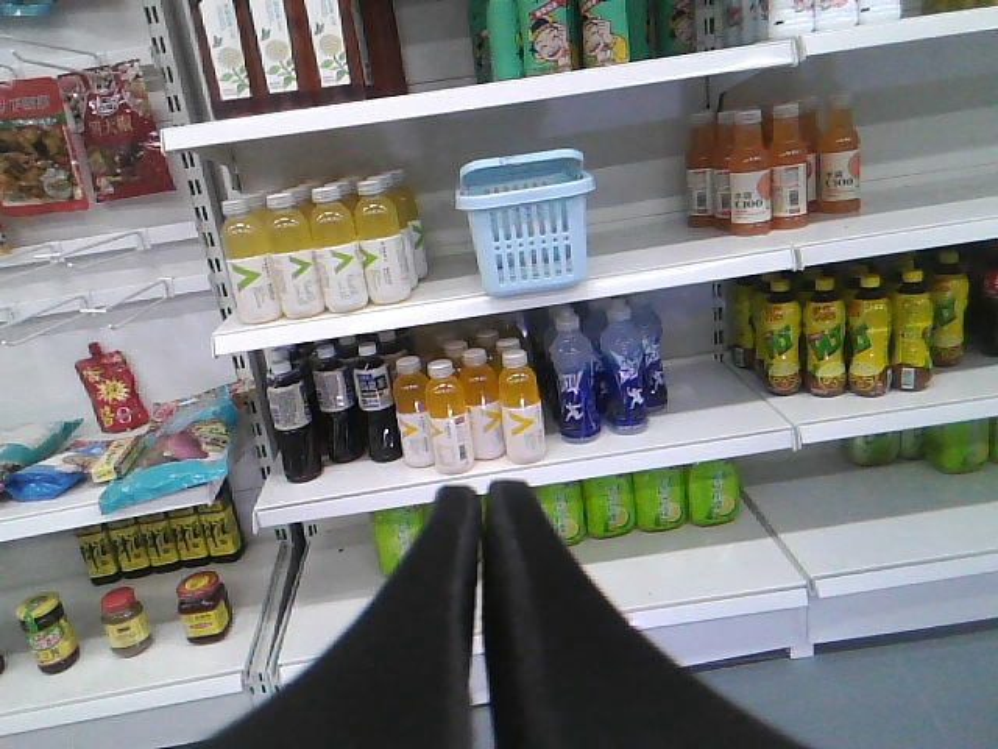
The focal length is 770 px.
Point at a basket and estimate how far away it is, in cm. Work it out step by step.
Pixel: (524, 202)
Edges: (472, 230), (584, 215)
Size in pixels = sqrt((584 - 472)**2 + (230 - 215)**2) = 113 px
True size ~ 16.0 cm
Distance = focal length * true size / size in pixels = 770 * 16.0 / 113 = 109.0 cm
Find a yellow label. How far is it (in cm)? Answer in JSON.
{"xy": [130, 632], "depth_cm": 130.3}
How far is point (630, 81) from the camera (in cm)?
105.9
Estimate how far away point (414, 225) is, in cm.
126.6
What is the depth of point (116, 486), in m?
1.21
